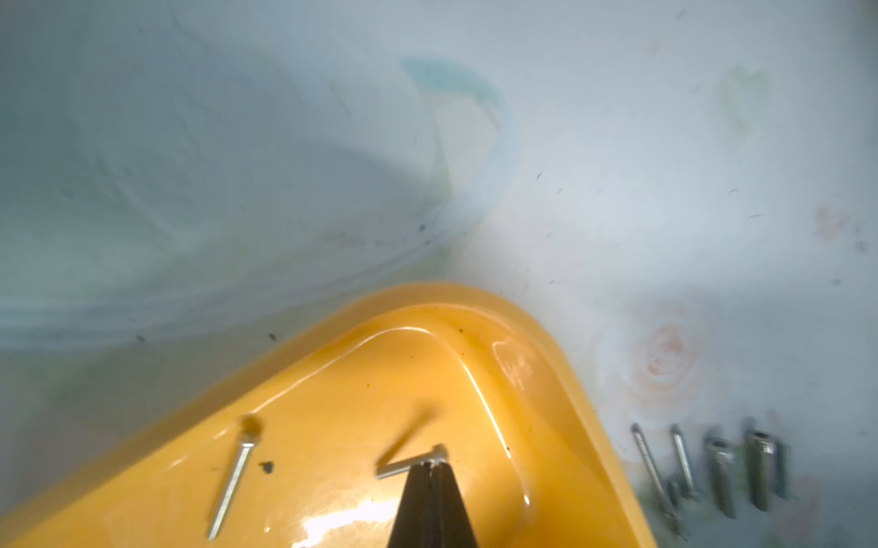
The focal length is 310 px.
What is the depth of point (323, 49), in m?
0.132
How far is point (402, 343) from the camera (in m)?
0.143
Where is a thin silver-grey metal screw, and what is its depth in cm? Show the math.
Pixel: (687, 478)
Endpoints: (676, 424), (691, 499)
Span in the image = √((691 − 676)² + (499 − 424)²) = 76 px
True span ≈ 4.4 cm
Distance = focal length × true span / span in the image = 310 × 4.4 / 76 = 17.9 cm
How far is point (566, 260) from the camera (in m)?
0.162
